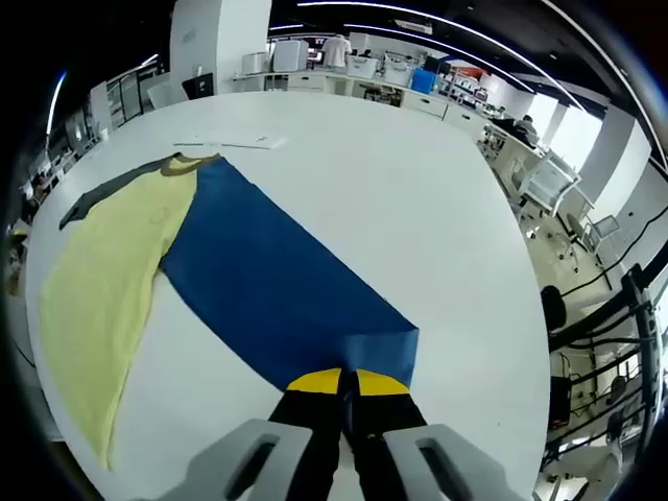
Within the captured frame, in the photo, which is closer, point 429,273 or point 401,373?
point 401,373

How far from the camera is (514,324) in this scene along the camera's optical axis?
17.8 centimetres

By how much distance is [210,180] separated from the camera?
24.2 centimetres

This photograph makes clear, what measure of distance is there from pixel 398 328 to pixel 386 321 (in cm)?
1.0

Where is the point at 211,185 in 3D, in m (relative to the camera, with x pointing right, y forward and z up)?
(-0.174, 0.235, 0.107)

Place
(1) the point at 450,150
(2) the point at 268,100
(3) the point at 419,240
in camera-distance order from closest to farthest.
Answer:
1. (3) the point at 419,240
2. (1) the point at 450,150
3. (2) the point at 268,100

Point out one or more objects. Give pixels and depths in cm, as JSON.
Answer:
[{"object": "thin white strip", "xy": [230, 142], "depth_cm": 32.9}, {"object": "blue sleeve", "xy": [282, 297], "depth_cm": 16.5}]

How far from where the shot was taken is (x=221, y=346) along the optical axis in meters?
0.136

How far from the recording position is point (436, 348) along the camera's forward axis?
158mm

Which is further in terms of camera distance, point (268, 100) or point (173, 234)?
point (268, 100)

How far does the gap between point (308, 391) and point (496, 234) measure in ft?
1.033

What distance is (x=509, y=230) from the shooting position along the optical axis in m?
0.281

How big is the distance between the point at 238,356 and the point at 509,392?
232 millimetres

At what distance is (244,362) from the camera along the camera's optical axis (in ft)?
0.435

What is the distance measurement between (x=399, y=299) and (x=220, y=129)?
0.515m

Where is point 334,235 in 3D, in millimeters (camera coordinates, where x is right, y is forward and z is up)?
(-10, 214, 31)

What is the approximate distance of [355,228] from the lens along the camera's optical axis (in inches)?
8.82

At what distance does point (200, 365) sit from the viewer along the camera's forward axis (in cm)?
12.3
